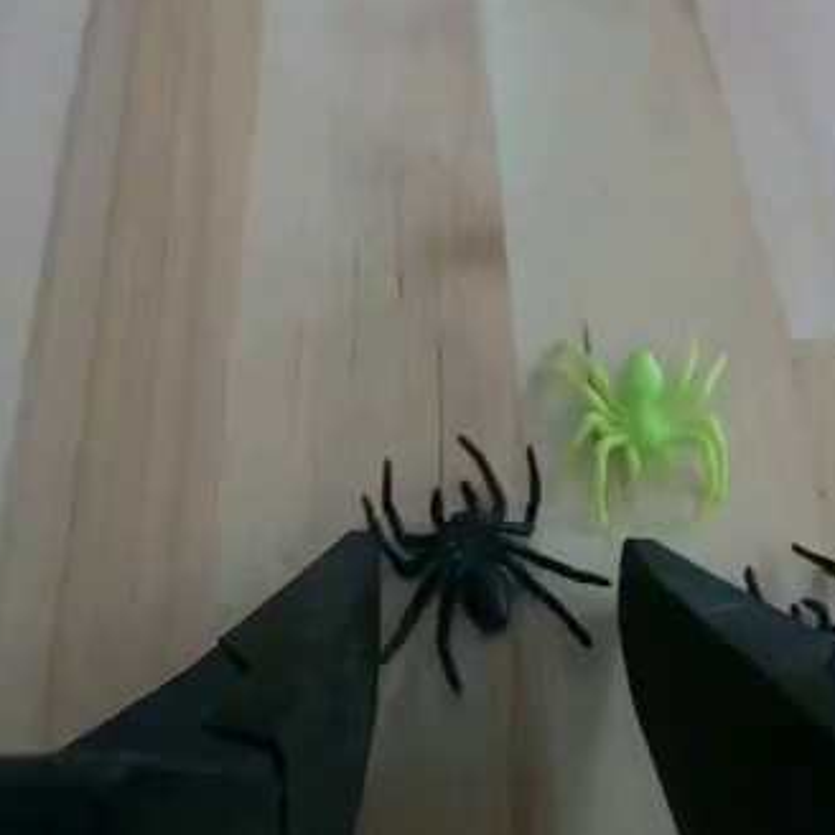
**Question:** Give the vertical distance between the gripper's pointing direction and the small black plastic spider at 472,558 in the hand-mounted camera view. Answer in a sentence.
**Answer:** I'd say 0.2 centimetres up.

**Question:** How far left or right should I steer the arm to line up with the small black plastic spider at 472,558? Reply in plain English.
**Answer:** Roughly 0.6 centimetres left for the small black plastic spider at 472,558.

